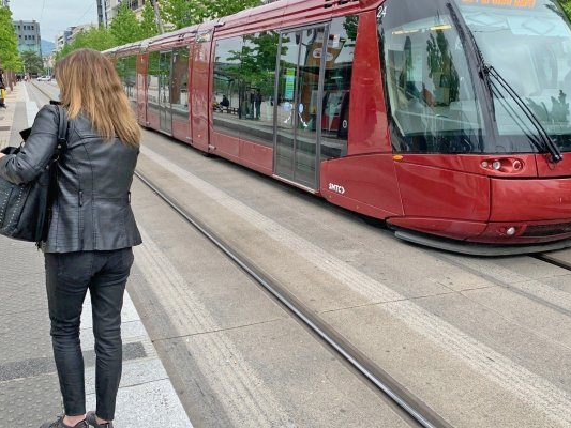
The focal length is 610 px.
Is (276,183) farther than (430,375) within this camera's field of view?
Yes

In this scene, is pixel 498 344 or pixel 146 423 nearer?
pixel 146 423

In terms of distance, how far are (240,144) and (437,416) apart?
8.73 meters

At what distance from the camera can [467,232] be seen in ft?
19.8

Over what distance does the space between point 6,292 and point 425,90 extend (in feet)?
14.3

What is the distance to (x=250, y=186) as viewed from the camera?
34.1 ft

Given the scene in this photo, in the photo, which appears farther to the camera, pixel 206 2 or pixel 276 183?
pixel 206 2

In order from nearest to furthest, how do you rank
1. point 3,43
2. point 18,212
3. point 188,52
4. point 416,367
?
point 18,212 → point 416,367 → point 188,52 → point 3,43

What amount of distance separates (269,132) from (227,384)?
679 cm

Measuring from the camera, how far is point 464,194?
582cm

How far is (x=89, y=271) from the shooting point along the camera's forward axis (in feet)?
8.96

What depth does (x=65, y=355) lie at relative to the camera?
112 inches

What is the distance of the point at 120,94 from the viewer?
2.79 meters

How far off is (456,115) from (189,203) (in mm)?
4376

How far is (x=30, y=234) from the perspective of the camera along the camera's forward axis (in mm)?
2693

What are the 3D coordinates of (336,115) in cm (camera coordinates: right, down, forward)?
(66, -126, 777)

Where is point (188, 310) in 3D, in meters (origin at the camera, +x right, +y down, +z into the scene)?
(-0.77, 0.76, 4.85)

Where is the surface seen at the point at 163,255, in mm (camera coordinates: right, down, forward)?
(-1268, 429, 6403)

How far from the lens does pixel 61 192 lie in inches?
106

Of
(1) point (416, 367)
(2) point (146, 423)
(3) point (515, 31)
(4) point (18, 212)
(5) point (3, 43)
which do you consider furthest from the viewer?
(5) point (3, 43)

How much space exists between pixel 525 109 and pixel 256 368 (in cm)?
371

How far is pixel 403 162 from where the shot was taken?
6431 mm

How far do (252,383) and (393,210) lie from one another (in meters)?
3.49
